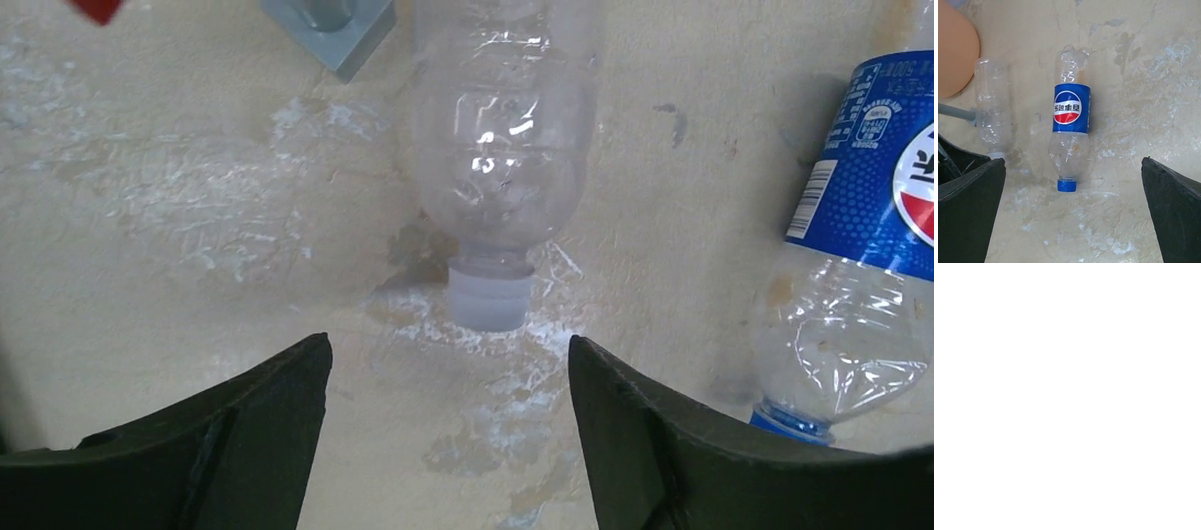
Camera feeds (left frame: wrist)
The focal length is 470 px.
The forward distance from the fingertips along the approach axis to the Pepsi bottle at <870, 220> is 49 mm.
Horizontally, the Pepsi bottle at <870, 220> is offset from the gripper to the right.
